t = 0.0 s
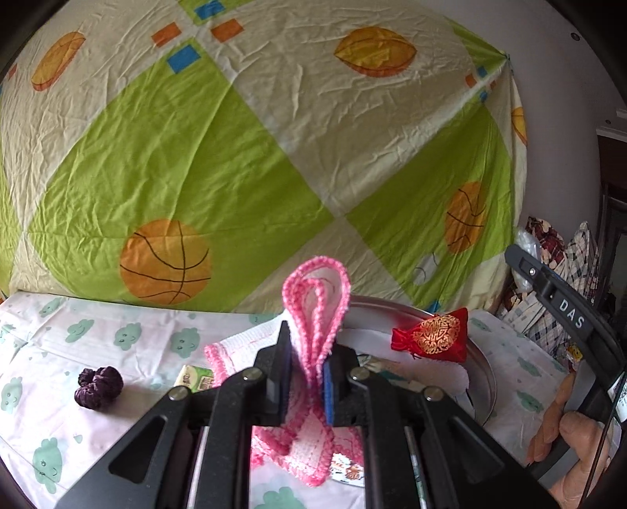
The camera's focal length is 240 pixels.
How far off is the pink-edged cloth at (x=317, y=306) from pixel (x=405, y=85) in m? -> 0.391
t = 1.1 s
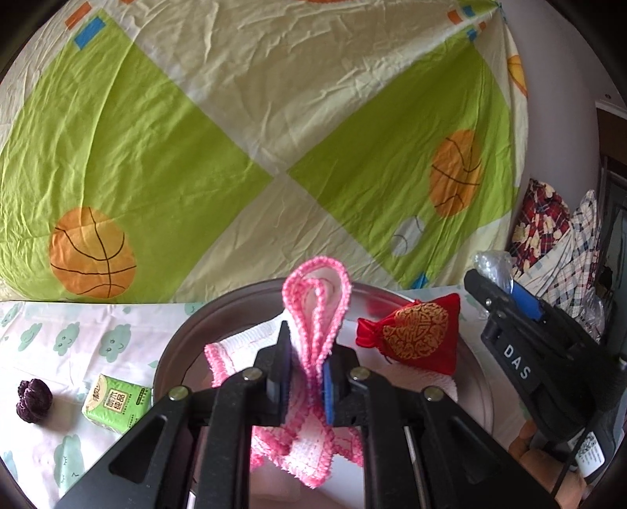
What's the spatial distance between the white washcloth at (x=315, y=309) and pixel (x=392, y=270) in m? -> 0.313
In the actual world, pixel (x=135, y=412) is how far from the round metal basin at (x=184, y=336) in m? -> 0.083
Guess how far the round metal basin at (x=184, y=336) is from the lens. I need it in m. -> 0.180
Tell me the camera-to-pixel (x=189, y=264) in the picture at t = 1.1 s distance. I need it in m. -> 0.283
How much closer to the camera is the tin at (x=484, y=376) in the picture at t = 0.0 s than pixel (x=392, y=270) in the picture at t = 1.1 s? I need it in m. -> 0.176
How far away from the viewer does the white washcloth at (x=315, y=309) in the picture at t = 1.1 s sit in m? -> 0.101
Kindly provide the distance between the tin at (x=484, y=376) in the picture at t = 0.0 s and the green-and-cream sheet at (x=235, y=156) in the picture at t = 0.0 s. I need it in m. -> 0.408
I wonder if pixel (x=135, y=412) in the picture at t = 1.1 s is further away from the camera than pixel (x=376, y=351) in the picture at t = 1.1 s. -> No.
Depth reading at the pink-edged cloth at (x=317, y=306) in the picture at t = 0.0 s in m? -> 0.102
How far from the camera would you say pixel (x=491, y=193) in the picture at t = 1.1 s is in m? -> 0.350
